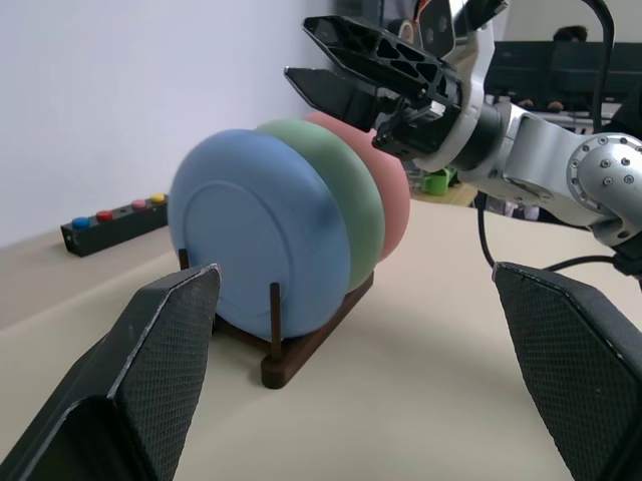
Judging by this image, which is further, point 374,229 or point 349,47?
point 374,229

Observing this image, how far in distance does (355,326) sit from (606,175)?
0.253m

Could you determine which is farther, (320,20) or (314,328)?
(314,328)

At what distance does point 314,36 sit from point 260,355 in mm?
268

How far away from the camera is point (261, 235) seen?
29.9 cm

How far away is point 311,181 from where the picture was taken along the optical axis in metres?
0.283

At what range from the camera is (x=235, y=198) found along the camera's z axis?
298 millimetres

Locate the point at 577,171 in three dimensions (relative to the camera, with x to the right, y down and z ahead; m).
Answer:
(0.161, -0.045, 0.245)

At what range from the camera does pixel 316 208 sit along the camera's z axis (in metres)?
0.285

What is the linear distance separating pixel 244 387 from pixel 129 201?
559mm

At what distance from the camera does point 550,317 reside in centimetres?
7.7

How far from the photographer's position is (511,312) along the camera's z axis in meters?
0.093

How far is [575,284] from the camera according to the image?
76 mm

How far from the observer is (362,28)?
0.206m

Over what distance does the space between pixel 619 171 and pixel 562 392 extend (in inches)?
8.76

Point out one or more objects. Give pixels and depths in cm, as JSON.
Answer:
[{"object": "small black box", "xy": [110, 222], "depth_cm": 58.1}, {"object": "green plate", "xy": [347, 191], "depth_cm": 33.6}, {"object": "dark wooden rack", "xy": [304, 341], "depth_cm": 35.8}, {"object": "pink plate", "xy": [392, 195], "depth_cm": 40.6}, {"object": "blue plate", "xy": [256, 246], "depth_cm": 30.6}]

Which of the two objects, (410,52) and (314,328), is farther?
(314,328)

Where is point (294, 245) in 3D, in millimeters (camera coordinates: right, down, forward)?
(-19, 1, 290)
